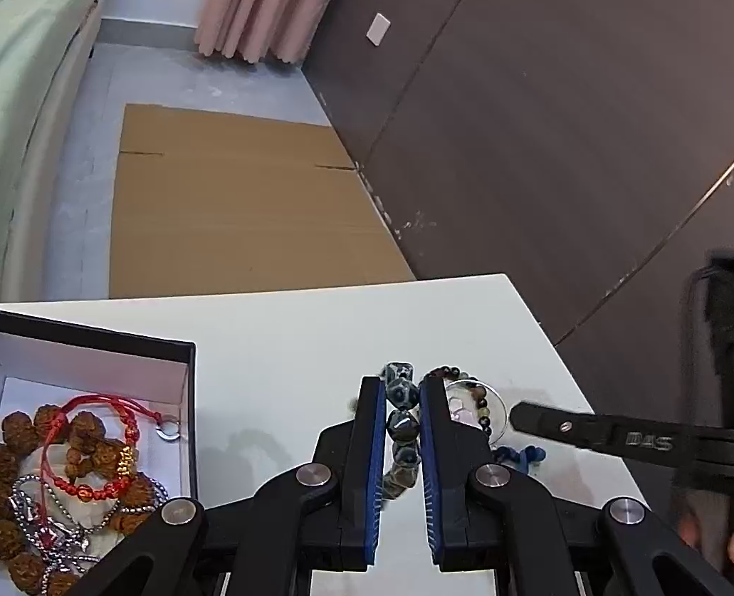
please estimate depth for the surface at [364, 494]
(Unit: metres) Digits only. 0.078
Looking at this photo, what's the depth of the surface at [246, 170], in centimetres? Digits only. 105.4
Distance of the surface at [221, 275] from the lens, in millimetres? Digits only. 830
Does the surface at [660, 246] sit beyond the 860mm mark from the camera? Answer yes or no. No.
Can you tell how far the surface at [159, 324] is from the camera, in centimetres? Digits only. 23.0
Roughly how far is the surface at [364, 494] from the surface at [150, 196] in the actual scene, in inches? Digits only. 37.9
